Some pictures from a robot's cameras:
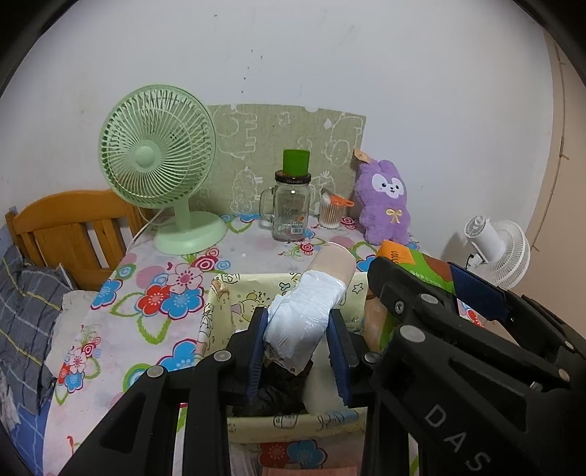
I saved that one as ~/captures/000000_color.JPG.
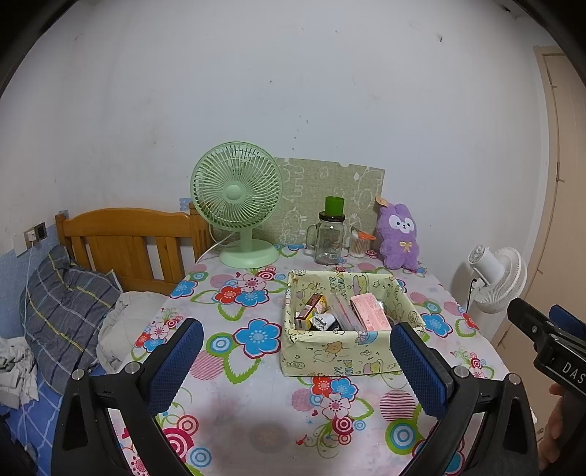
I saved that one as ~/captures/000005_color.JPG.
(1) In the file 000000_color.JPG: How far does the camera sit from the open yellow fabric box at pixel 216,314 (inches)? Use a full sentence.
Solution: The open yellow fabric box at pixel 216,314 lies at roughly 7.9 inches from the camera.
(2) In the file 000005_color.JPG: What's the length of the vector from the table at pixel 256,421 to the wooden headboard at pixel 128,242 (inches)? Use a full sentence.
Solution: The estimated distance from the wooden headboard at pixel 128,242 to the table at pixel 256,421 is 32.4 inches.
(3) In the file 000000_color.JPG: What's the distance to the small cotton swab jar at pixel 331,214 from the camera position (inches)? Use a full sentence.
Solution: The range from the camera to the small cotton swab jar at pixel 331,214 is 20.3 inches.
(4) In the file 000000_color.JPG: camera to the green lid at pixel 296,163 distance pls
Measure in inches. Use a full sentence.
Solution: The distance from the camera to the green lid at pixel 296,163 is 15.5 inches.
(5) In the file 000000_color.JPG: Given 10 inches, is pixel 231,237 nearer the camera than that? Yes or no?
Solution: no
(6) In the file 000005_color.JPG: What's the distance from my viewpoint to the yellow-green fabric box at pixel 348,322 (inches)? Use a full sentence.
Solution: Measured from the camera, the yellow-green fabric box at pixel 348,322 is 12.0 inches away.
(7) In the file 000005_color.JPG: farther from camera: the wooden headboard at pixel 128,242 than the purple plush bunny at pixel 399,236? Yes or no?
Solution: yes
